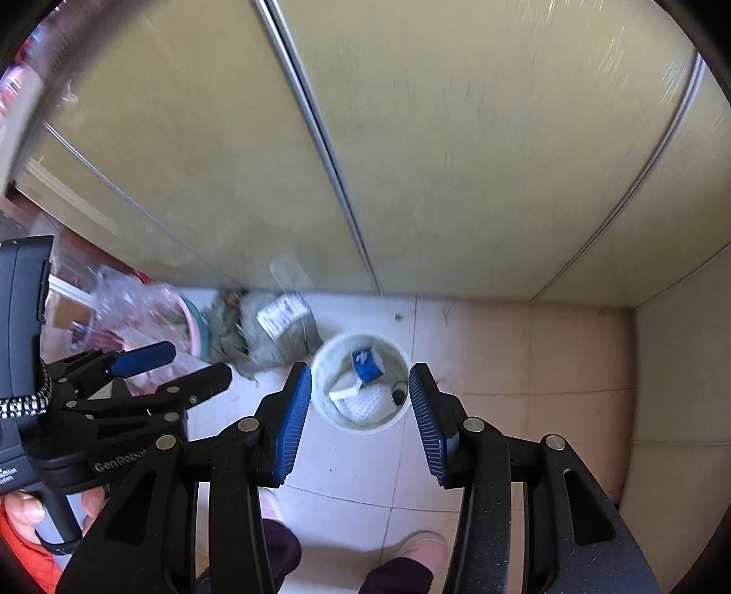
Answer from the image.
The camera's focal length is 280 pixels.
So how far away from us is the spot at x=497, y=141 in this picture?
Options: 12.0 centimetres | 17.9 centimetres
17.9 centimetres
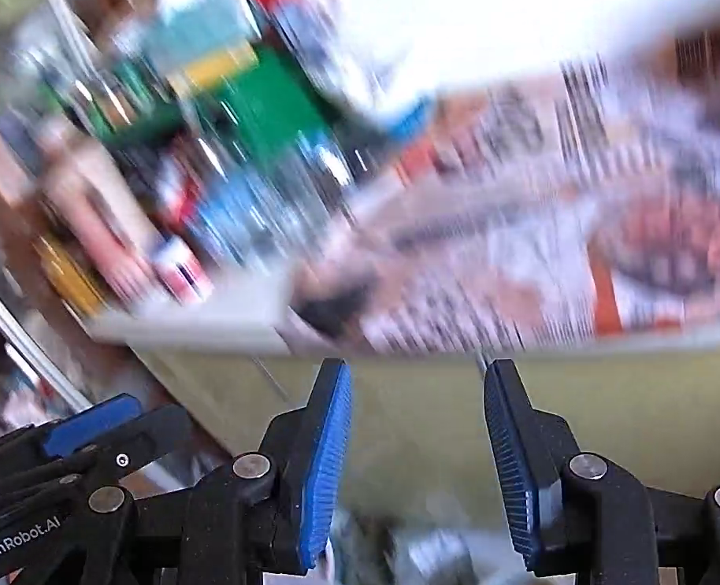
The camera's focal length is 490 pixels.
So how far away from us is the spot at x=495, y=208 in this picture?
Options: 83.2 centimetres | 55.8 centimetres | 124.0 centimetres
55.8 centimetres
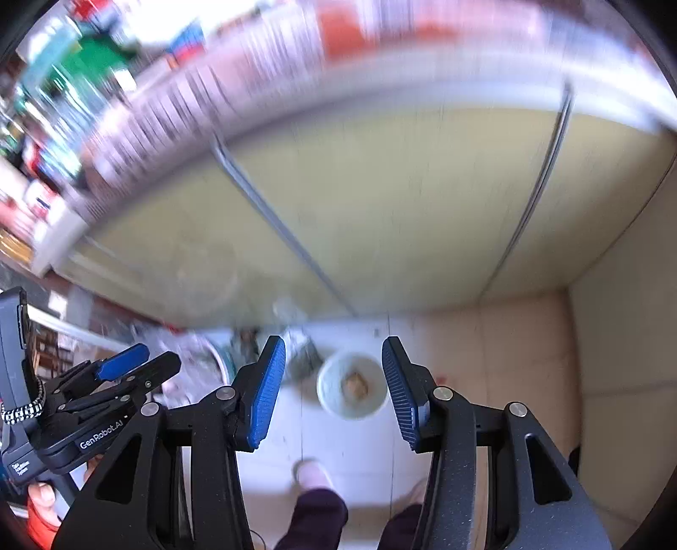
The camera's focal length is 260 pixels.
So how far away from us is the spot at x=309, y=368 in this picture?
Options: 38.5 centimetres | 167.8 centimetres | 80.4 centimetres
80.4 centimetres
